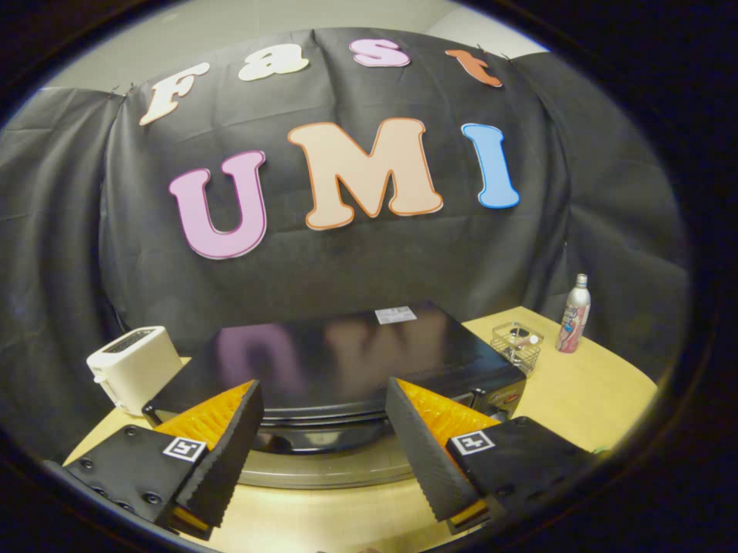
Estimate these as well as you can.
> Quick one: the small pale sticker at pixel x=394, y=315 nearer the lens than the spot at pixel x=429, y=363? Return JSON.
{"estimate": false}
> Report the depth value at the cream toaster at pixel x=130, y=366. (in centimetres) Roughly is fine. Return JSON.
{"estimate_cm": 26}
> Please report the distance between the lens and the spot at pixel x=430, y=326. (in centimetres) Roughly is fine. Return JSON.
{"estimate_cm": 29}
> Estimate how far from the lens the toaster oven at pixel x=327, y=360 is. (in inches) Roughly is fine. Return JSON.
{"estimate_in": 9}
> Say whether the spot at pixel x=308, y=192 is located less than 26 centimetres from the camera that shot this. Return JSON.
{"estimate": false}
